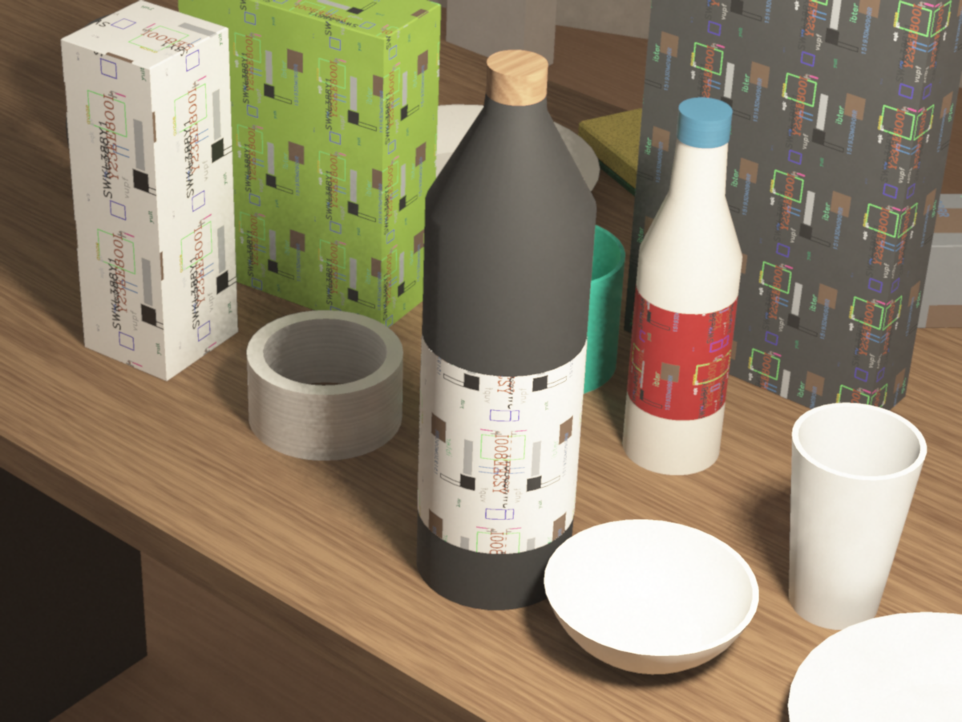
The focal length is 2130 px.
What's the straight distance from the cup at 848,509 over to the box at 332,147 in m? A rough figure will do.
Around 0.4m.
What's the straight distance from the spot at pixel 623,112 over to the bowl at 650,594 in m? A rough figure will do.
Around 0.6m.
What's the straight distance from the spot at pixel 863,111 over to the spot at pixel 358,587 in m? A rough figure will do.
Around 0.4m.
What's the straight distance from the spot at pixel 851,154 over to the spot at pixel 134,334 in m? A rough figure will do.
Around 0.5m.
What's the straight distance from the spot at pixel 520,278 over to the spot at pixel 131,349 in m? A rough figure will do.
Around 0.4m.
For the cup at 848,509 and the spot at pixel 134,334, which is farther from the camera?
Probably the spot at pixel 134,334.
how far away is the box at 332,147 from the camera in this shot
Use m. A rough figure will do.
Approximately 1.4m.
